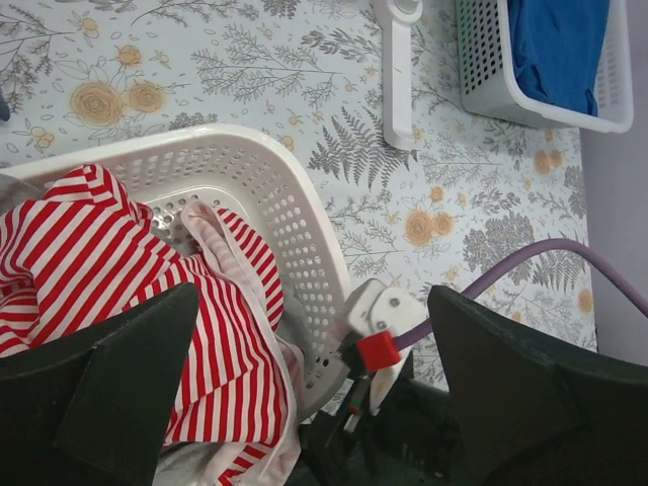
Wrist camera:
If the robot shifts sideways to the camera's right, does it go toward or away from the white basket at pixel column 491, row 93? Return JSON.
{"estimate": "toward"}
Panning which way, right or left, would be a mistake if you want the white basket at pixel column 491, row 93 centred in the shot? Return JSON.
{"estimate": "left"}
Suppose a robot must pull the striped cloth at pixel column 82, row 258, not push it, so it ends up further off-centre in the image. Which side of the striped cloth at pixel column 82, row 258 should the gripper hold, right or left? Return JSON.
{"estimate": "left"}
